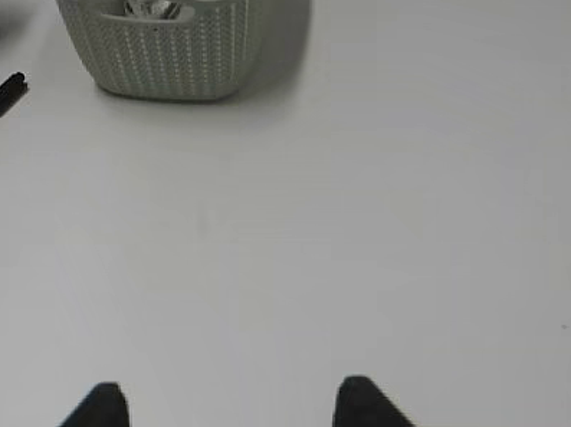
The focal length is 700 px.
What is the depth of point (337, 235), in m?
0.45
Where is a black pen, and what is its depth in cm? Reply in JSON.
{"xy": [13, 89], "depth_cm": 54.2}
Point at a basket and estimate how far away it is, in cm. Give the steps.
Position in the image: (199, 55)
Opposite edges: (69, 34), (262, 34)
Size in pixels = 262 - 69 = 193 px
Actual size ≈ 13.5 cm
Depth = focal length × actual size / size in pixels = 700 × 13.5 / 193 = 49.0 cm
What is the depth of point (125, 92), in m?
0.53
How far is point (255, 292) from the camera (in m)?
0.42
